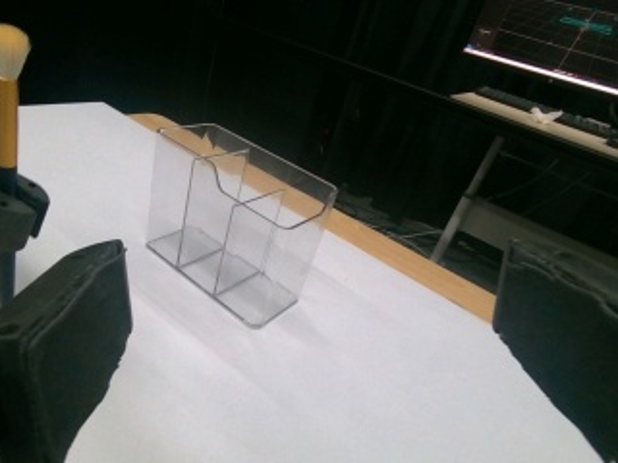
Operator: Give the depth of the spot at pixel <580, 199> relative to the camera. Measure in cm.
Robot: 153.4
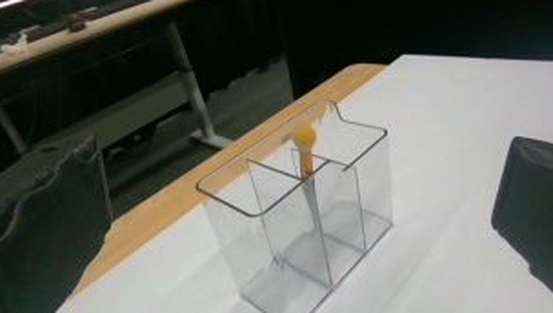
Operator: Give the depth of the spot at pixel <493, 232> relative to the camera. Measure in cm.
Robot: 29.3
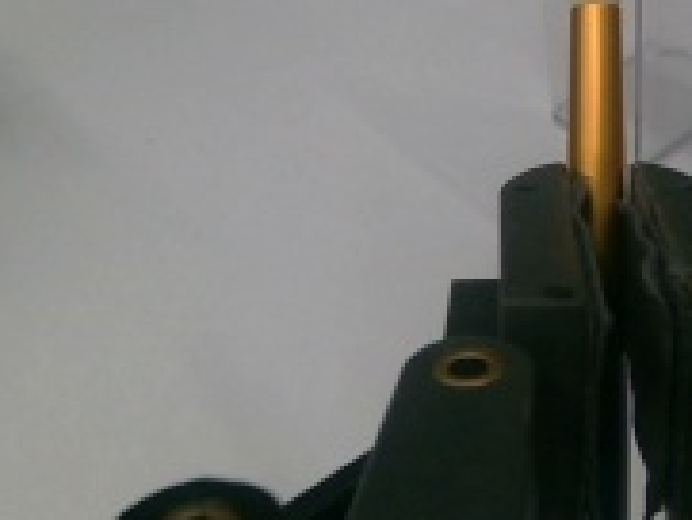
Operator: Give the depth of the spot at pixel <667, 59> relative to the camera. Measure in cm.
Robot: 20.0
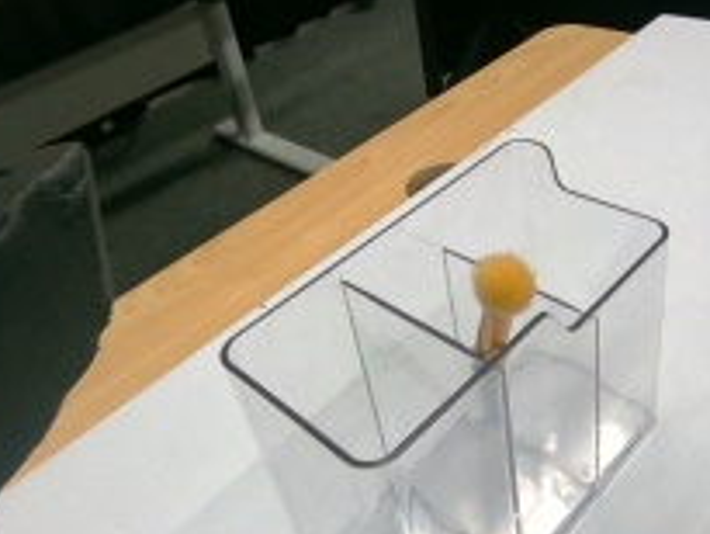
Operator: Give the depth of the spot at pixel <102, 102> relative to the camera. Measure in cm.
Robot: 169.7
